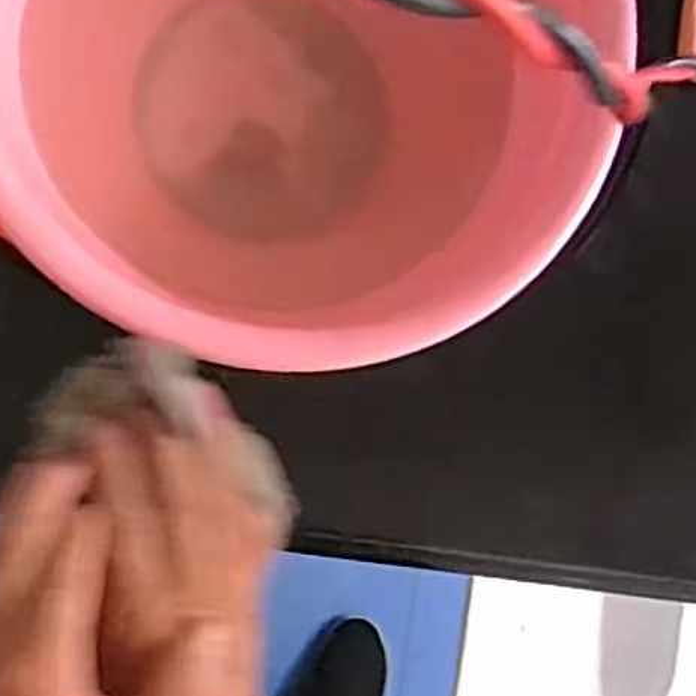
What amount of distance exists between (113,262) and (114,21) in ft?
0.457

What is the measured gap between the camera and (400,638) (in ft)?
4.096

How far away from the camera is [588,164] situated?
0.472 m

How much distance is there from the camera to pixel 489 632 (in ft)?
4.903

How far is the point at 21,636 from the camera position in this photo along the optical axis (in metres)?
0.336

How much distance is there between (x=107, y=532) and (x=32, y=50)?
278 mm

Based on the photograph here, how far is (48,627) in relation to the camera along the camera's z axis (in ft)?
1.109

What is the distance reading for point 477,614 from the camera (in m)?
1.510

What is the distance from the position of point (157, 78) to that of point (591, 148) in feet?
0.792

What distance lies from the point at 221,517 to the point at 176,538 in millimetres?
21

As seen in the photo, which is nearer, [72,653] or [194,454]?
[72,653]

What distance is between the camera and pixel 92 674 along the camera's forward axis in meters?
0.341

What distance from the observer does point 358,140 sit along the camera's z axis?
55.6 cm

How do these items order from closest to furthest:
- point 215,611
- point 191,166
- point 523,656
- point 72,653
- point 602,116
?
point 72,653 < point 215,611 < point 602,116 < point 191,166 < point 523,656

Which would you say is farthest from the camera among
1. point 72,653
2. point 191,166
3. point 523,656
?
point 523,656

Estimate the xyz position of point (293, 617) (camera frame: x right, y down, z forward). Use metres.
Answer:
(-0.078, 0.367, 1.260)

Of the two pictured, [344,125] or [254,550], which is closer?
[254,550]

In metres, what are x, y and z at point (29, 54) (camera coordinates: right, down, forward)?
(-0.177, -0.162, 0.486)

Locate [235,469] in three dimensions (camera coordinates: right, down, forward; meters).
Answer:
(-0.051, 0.054, 0.405)

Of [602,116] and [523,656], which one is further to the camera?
[523,656]

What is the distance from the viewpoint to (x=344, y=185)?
0.569 meters

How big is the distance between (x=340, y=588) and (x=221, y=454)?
35.76 inches

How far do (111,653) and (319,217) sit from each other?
0.305 metres
